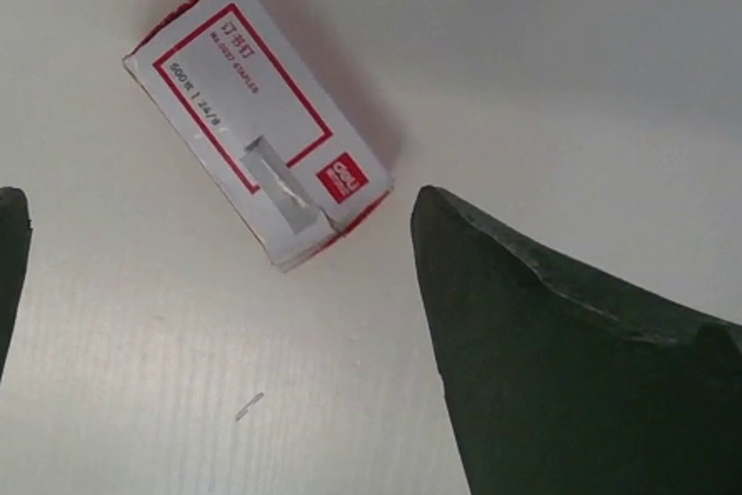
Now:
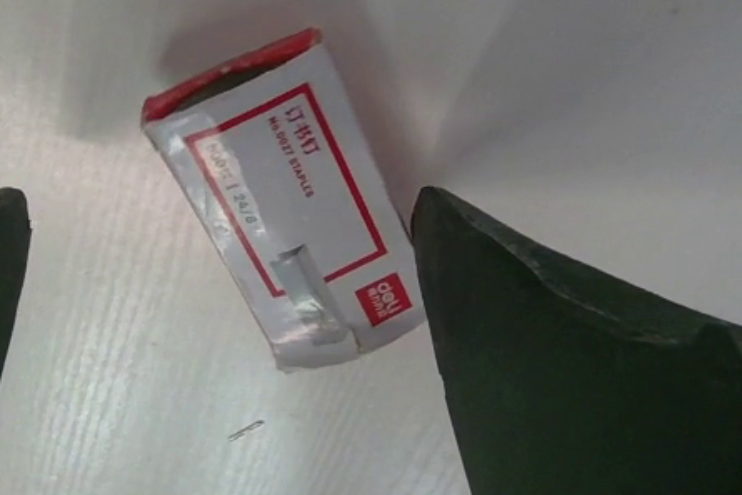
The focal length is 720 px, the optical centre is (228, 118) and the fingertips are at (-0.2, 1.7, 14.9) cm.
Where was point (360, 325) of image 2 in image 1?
[328, 205]
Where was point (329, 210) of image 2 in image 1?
[274, 102]
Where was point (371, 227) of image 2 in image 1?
[313, 113]
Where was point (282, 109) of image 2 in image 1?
[218, 25]
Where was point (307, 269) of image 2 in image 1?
[270, 158]
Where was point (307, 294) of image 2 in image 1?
[277, 182]
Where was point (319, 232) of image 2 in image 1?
[271, 123]
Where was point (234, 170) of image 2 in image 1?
[193, 81]
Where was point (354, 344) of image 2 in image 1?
[327, 222]
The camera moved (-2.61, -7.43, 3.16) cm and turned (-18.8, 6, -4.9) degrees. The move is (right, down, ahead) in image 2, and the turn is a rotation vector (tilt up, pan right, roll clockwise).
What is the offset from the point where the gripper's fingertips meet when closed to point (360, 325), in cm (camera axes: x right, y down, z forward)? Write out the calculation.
Same point in image 1: (328, 205)
Lens distortion: small
Corrected for the turn = (328, 205) rotated by (18.8, -6, 4.9) degrees = (255, -28)
Shift in y = -28 - 325 = -353 px
Pixels from centre = -28 - 118 = -146 px
Depth = (focal length * move down - pixels from centre * move ahead) / shift = (720 * (-7.43) - (-146) * 3.16) / (-353) = (-5349.6 - (-461.36)) / (-353) = -4888.24 / (-353) = 13.8 cm
Right of the camera = (x - centre x) * depth / focal length = (360 - 228) * 13.8 / 720 = 2.5 cm
Down from the camera = (y - centre y) * depth / focal length = (325 - 118) * 13.8 / 720 = 4.0 cm
Offset = (right, down, depth) - fingertips = (2.5, 4.0, 13.8) - (-0.2, 1.7, 14.9) = (2.7, 2.3, -1.1) cm
Is that point where the fingertips would close? maybe
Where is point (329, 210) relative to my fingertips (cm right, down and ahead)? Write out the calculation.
Same point in image 1: (274, 102)
Lens distortion: small
Corrected for the turn = (274, 102) rotated by (18.8, -6, 4.9) degrees = (210, -144)
Shift in y = -144 - 210 = -354 px
Pixels from centre = -144 - 118 = -262 px
Depth = (focal length * move down - pixels from centre * move ahead) / shift = (720 * (-7.43) - (-262) * 3.16) / (-354) = (-5349.6 - (-827.92)) / (-354) = -4521.68 / (-354) = 12.8 cm
Right of the camera = (x - centre x) * depth / focal length = (329 - 228) * 12.8 / 720 = 1.8 cm
Down from the camera = (y - centre y) * depth / focal length = (210 - 118) * 12.8 / 720 = 1.6 cm
Offset = (right, down, depth) - fingertips = (1.8, 1.6, 12.8) - (-0.2, 1.7, 14.9) = (2.0, -0.1, -2.1) cm
Is that point where the fingertips would close? maybe
